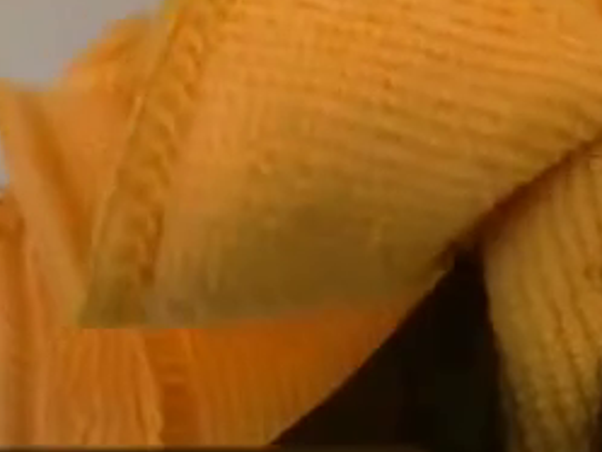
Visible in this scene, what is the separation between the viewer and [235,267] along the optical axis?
0.286 feet

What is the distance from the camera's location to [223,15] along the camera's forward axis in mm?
88

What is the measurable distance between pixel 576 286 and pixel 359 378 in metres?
0.025

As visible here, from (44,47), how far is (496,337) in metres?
0.100

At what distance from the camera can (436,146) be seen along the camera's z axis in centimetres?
8.1

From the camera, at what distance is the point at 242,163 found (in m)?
0.085

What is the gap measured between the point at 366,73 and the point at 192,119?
19 millimetres

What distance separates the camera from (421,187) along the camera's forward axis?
8.2 centimetres

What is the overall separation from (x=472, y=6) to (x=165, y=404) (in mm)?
76

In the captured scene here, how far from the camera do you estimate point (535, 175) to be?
0.081m

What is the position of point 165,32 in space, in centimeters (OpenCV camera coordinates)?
(-1.5, -2.2, 9.1)

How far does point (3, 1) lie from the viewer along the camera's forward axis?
0.147 m

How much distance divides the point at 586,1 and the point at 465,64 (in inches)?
0.76

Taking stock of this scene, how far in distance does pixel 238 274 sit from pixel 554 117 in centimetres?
3.8

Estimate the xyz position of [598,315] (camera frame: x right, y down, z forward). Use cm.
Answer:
(3.0, 0.9, 7.7)

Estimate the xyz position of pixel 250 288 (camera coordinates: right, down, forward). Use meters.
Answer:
(-0.005, 0.007, 0.089)

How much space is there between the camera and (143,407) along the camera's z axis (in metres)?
0.126

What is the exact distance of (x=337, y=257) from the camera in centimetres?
8.7
